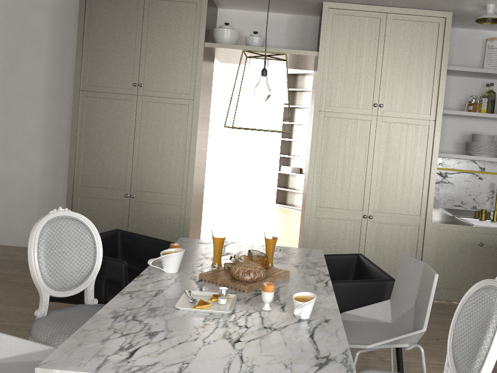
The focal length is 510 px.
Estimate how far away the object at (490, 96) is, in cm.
451.3
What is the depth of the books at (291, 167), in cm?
924.6
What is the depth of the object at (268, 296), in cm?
195.6
